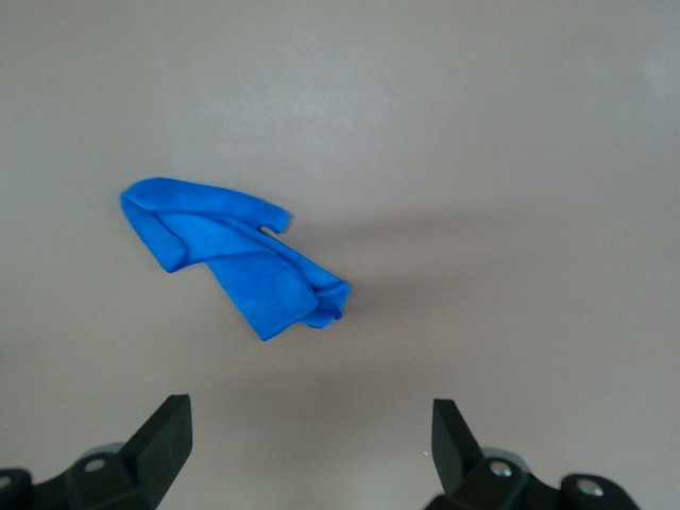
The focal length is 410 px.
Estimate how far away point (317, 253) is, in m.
0.502
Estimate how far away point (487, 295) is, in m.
0.519
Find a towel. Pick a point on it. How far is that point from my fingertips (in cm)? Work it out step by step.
Where the fingertips would meet: at (315, 406), depth ≈ 16.4 cm
Towel: at (189, 223), depth ≈ 47.1 cm
Forward = object depth - fingertip depth = 47.1 - 16.4 = 30.7 cm
Right of the fingertips ≈ -16.5 cm
Down from the fingertips ≈ -9.8 cm
Straight-line distance = √(forward² + right² + down²) = √(30.7² + (-16.5)² + (-9.8)²) = 36.2 cm
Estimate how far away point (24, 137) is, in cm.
46.0
